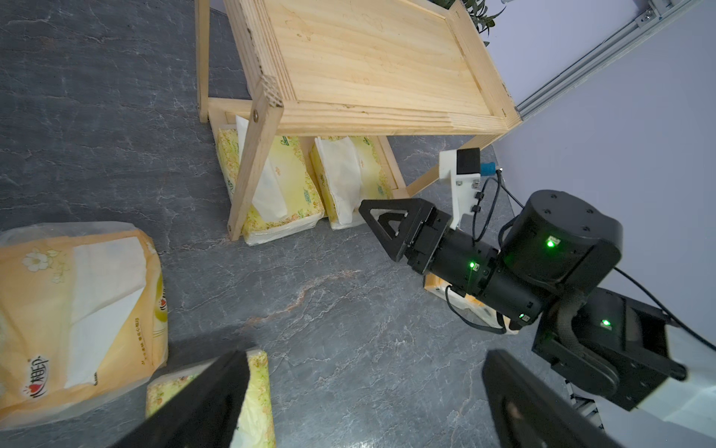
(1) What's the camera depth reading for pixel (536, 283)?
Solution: 20.8 cm
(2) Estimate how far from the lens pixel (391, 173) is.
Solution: 46.1 cm
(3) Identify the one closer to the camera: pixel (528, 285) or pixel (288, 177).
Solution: pixel (528, 285)
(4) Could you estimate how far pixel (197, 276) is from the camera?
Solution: 28.6 cm
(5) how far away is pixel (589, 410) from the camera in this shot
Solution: 58.0 cm
